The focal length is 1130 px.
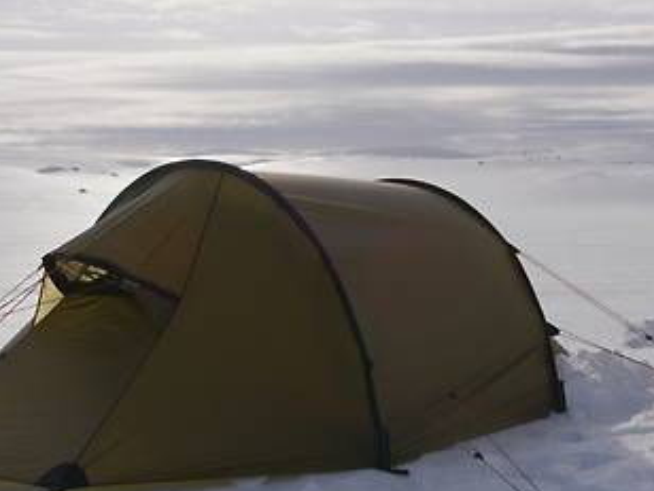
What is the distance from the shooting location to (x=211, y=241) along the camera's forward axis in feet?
21.1

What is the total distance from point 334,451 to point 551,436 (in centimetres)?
151

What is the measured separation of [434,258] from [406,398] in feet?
3.80

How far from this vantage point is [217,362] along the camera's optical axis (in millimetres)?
6086

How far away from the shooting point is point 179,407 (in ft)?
19.5

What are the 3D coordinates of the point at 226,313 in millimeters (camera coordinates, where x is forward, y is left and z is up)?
(6210, 551, -371)

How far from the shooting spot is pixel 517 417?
705cm

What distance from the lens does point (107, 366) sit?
20.4 feet

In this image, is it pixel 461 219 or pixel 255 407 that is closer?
pixel 255 407

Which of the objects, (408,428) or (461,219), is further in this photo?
(461,219)

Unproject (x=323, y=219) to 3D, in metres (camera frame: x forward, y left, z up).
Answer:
(6.65, 0.02, 0.15)

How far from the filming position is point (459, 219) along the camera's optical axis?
7.70 meters

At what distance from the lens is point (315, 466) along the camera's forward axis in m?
5.94

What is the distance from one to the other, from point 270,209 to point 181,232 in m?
0.53

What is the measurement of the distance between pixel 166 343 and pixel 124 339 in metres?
0.34

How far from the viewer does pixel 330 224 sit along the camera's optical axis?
6653mm

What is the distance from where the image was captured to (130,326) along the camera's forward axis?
640 centimetres

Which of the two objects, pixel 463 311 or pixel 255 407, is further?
pixel 463 311

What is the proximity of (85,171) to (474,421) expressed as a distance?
72522mm

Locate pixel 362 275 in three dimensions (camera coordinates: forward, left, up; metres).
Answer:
(6.52, -0.20, -0.17)

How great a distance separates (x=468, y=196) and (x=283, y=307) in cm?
3655
